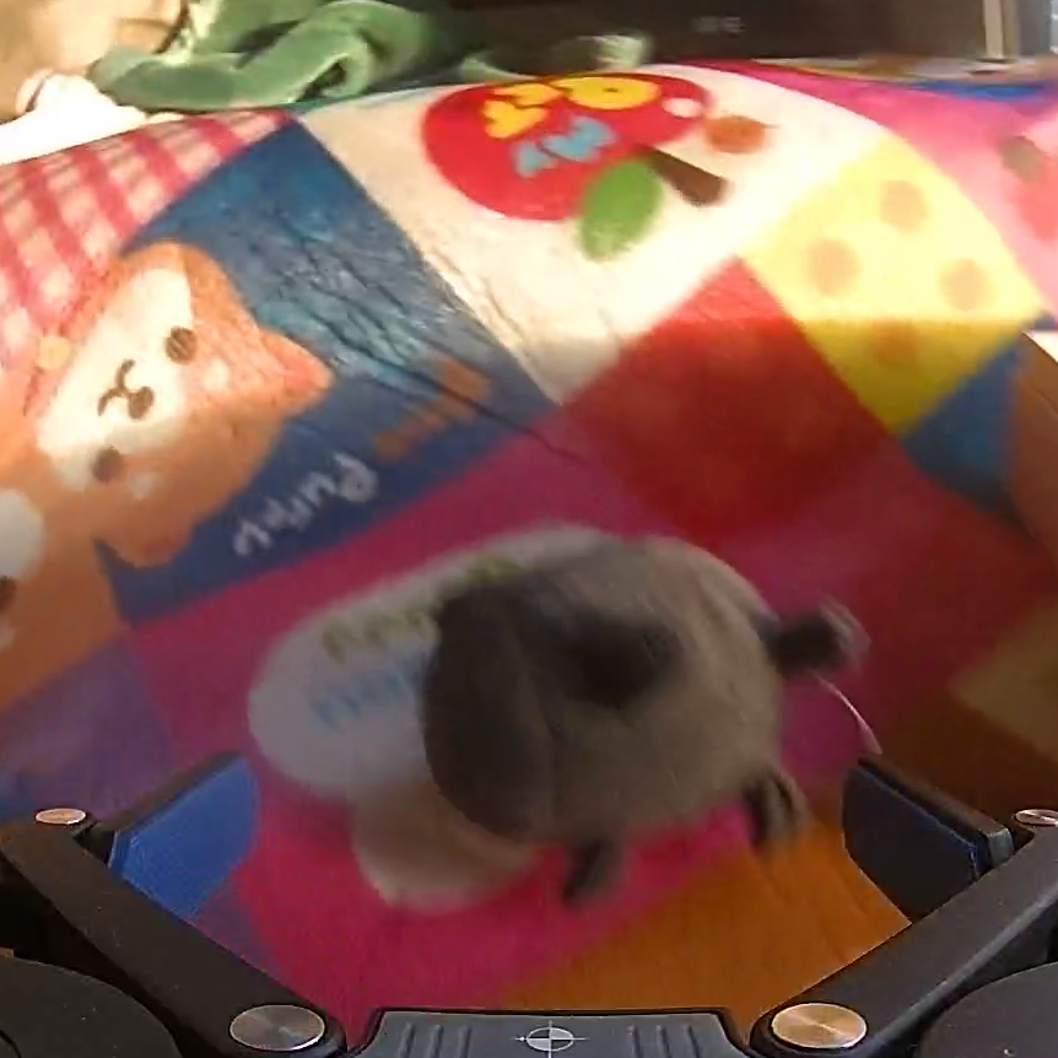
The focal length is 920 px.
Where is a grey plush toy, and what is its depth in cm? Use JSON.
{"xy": [602, 695], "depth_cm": 18.1}
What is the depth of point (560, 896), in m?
0.21
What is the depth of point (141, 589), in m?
0.34
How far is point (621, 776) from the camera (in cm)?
18.6
